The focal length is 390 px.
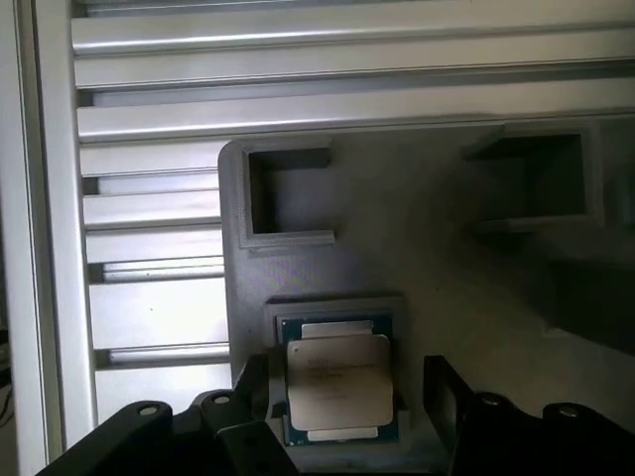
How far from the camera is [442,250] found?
169 mm

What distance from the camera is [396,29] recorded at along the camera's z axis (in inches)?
6.83

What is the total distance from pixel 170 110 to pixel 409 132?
0.348 ft

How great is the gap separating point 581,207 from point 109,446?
6.16 inches

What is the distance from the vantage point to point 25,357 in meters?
0.171

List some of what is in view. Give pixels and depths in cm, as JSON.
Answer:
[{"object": "fixture", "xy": [417, 249], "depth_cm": 16.9}, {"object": "cpu", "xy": [337, 381], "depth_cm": 15.3}]

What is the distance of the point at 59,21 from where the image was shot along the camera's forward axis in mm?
172

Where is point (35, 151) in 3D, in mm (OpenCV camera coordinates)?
(-127, -41, 174)

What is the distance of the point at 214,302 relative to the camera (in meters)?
0.174

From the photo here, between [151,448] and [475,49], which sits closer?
[151,448]

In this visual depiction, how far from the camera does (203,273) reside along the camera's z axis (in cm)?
17.5

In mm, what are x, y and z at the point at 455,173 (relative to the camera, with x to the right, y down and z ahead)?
(60, -30, 169)

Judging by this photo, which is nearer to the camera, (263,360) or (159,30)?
(263,360)

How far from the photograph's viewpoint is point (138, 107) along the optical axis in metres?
0.173

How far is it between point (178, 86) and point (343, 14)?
0.266ft

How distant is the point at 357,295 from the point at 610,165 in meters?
0.125

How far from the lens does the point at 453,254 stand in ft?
0.555
